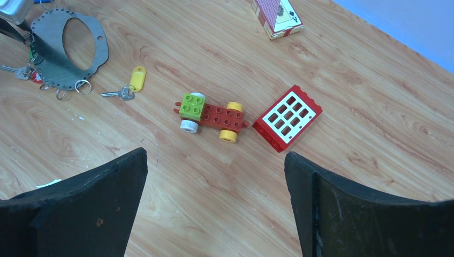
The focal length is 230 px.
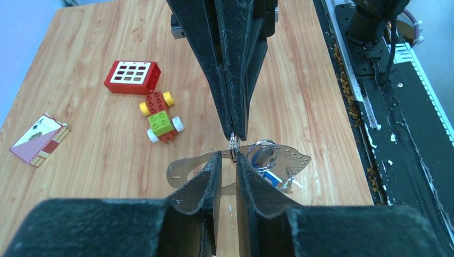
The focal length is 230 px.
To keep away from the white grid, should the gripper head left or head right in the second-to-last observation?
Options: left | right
left
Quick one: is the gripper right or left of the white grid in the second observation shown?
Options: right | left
right
